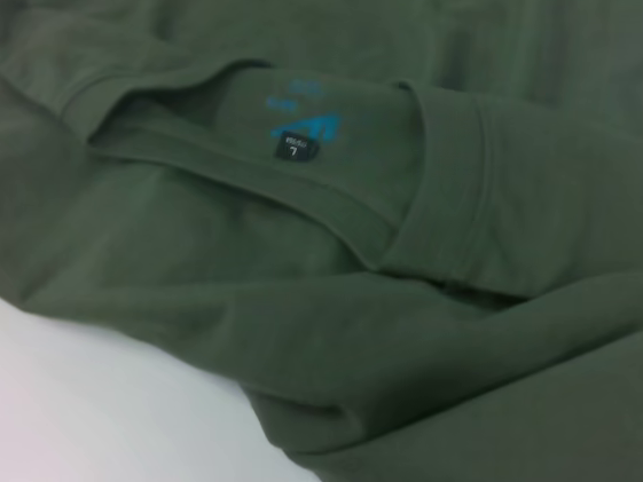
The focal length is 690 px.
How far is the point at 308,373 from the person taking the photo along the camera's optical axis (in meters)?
0.22

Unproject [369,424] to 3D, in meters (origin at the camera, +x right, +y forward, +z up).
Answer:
(0.015, 0.218, -0.058)

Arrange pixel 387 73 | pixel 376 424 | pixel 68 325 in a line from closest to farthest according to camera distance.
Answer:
1. pixel 376 424
2. pixel 68 325
3. pixel 387 73

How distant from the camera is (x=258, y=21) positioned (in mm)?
376

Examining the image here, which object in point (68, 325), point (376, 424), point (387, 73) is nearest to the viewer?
point (376, 424)

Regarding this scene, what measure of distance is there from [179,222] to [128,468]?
0.10 meters

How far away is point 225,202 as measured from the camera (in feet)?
0.95

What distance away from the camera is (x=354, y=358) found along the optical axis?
0.732 feet

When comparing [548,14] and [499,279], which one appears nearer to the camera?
[499,279]

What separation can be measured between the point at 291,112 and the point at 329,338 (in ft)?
0.41

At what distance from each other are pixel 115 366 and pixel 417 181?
136 mm

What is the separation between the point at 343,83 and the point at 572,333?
15.8cm

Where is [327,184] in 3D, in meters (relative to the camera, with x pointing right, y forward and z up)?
(0.002, 0.287, 0.023)

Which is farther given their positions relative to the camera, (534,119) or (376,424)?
(534,119)

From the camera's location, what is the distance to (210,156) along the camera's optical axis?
0.998 feet

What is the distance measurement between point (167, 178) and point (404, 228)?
105 millimetres

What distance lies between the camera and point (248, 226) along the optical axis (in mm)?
281

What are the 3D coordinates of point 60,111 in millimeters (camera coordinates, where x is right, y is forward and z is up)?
(-117, 316, 58)

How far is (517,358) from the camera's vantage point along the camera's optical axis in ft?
0.72

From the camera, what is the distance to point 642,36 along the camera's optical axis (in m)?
0.32

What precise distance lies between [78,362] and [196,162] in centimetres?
9.7

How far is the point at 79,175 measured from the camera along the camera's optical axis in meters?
0.31

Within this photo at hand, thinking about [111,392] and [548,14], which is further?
[548,14]
